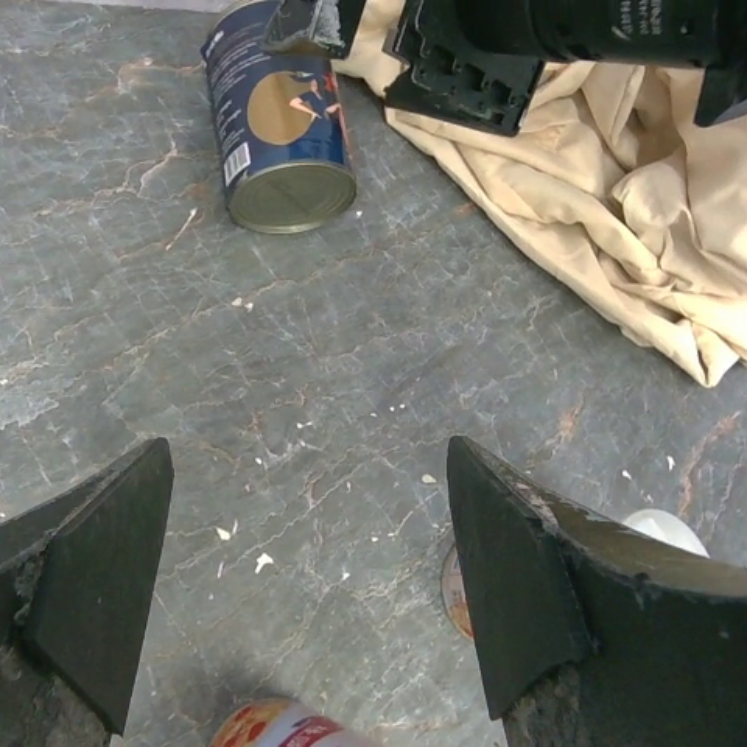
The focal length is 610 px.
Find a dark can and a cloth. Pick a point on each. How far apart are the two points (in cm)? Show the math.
Dark can: pixel (277, 108), depth ≈ 31.3 cm
Cloth: pixel (668, 218), depth ≈ 42.2 cm
Gap across the image ≈ 26.8 cm
Depth gap = 42.2 - 31.3 = 10.9 cm
Straight-line distance = sqrt(gap across the image^2 + depth gap^2) = sqrt(26.8^2 + 10.9^2) = 28.9 cm
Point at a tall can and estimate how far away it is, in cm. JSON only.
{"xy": [277, 722], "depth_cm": 24.5}
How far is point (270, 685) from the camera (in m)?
0.293
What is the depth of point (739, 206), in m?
0.388
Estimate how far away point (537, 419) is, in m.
0.405
